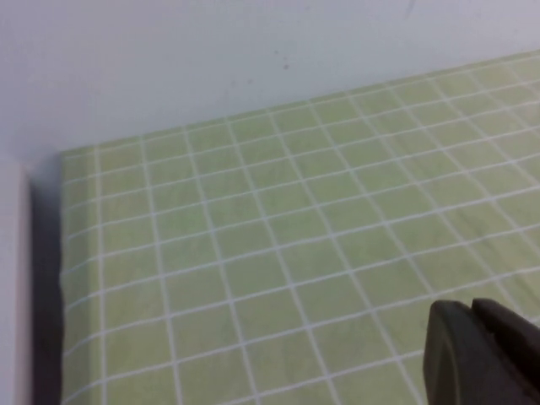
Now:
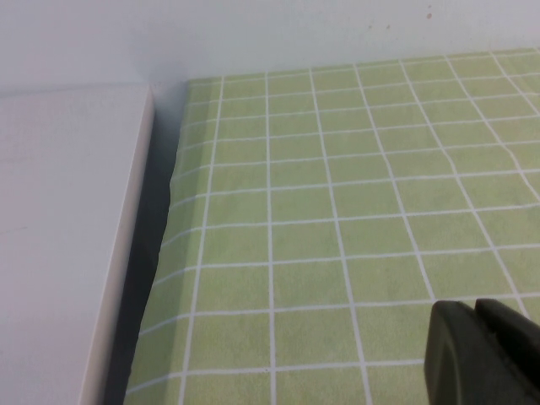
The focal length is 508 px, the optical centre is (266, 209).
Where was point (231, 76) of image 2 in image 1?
[105, 143]
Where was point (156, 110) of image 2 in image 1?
[32, 185]
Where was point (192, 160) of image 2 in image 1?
[79, 251]
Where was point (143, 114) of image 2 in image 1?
[17, 200]
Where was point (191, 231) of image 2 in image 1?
[89, 339]
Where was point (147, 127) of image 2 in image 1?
[24, 213]
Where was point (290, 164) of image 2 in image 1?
[179, 243]
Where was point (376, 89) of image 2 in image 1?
[250, 145]
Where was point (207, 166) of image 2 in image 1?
[96, 257]
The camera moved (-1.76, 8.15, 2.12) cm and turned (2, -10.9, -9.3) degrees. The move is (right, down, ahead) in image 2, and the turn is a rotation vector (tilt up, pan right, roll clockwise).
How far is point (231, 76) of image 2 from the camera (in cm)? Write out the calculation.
In image 1: (105, 143)
Lens distortion: small
Without the rotation = (105, 143) rotated by (-2, 10.9, 9.3) degrees = (217, 147)
Shift in y = 147 - 76 = 71 px
Pixels from centre = 147 - 209 = -62 px
Depth = (focal length × move down - pixels from centre × move ahead) / shift = (508 × 8.15 - (-62) × 2.12) / 71 = (4140.2 - (-131.44)) / 71 = 4271.64 / 71 = 60.2 cm
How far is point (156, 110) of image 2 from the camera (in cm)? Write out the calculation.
In image 1: (32, 185)
Lens distortion: small
Without the rotation = (32, 185) rotated by (-2, 10.9, 9.3) degrees = (146, 176)
Shift in y = 176 - 110 = 66 px
Pixels from centre = 176 - 209 = -33 px
Depth = (focal length × move down - pixels from centre × move ahead) / shift = (508 × 8.15 - (-33) × 2.12) / 66 = (4140.2 - (-69.96)) / 66 = 4210.16 / 66 = 63.8 cm
